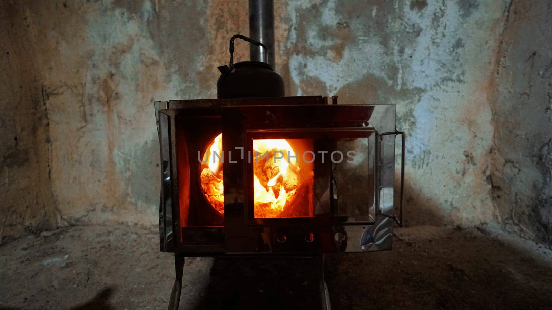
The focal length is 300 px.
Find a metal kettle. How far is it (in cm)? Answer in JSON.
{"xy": [248, 77], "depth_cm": 76.2}
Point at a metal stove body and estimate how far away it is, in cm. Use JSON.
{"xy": [325, 198], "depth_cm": 66.9}
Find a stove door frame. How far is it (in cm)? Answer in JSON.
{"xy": [324, 230], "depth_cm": 64.1}
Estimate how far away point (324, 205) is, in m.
0.669
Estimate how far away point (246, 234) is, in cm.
64.5
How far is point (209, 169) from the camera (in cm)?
72.6
